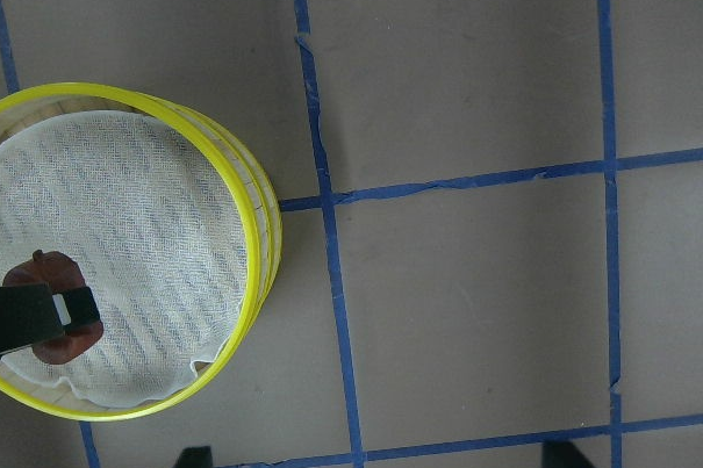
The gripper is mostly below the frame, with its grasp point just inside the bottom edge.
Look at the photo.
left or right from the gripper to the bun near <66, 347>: left
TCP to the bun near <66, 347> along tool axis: 13.2 cm
